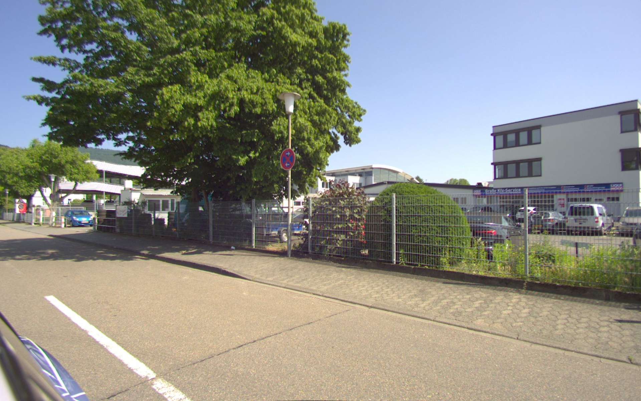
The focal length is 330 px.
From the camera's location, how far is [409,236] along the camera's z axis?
290 inches

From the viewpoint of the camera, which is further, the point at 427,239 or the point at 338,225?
the point at 338,225

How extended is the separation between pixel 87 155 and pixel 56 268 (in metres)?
43.0

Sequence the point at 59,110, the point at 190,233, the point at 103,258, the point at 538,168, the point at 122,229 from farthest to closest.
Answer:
1. the point at 538,168
2. the point at 122,229
3. the point at 190,233
4. the point at 59,110
5. the point at 103,258

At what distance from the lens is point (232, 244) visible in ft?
34.6

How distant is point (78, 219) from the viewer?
28.0m

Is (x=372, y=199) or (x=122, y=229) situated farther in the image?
(x=122, y=229)

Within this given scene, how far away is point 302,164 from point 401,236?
5.47 metres

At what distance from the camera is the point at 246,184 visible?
37.2 feet

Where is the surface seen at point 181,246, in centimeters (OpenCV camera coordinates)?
(-430, 148, 1065)

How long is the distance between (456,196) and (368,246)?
397cm

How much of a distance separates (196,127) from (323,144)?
4.35m

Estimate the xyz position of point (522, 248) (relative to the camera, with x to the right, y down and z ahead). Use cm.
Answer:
(410, 95, 660)

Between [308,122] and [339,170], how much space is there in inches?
70.2

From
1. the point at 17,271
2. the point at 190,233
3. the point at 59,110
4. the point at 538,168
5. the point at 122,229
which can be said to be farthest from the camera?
the point at 538,168

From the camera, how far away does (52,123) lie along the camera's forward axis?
10403 millimetres

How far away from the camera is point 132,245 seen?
11.8 meters

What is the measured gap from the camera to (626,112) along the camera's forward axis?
34064 millimetres

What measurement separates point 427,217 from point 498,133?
38.3 meters

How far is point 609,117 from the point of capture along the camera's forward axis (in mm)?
31449

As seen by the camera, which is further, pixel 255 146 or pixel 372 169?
pixel 372 169

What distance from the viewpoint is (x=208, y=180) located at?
13884 millimetres

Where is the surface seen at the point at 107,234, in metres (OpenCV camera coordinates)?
(-10.50, 1.71, 16.78)
